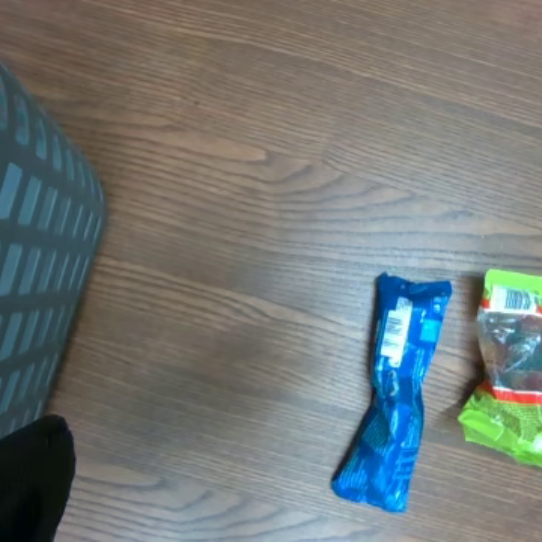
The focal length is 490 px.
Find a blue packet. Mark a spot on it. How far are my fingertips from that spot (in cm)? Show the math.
Where the fingertips would meet: at (319, 445), depth: about 9.5 cm
Blue packet: at (371, 481), depth: about 38.4 cm
Forward = object depth - fingertip depth = 38.4 - 9.5 = 28.9 cm
Right of the fingertips: about 3.8 cm
Down from the fingertips: about 13.0 cm
Distance = sqrt(forward^2 + right^2 + down^2) = sqrt(28.9^2 + 3.8^2 + 13.0^2) = 31.9 cm
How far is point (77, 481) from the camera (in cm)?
39.2
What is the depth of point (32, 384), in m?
0.330
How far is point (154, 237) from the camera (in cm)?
40.5
